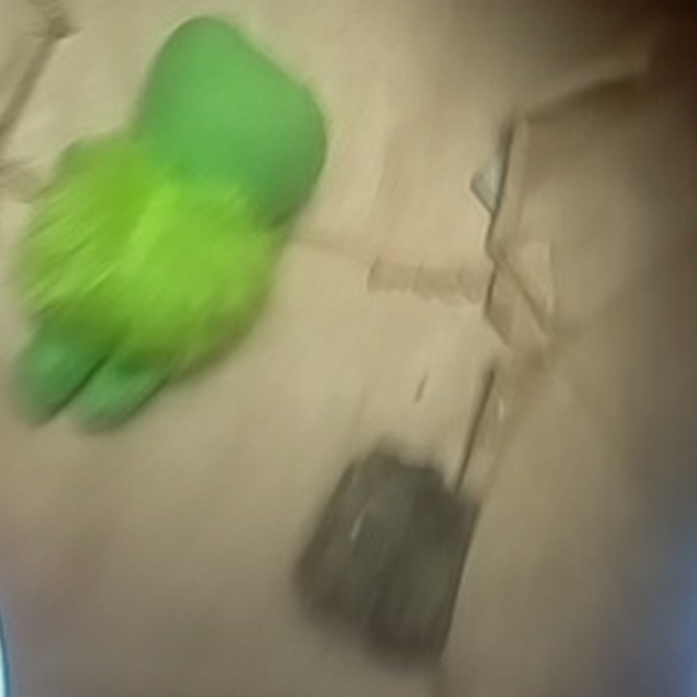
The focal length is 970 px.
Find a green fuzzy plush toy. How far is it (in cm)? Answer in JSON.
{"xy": [163, 216], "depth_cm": 16.8}
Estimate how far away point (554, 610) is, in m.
0.195
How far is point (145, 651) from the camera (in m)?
0.185
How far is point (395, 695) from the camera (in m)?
0.189
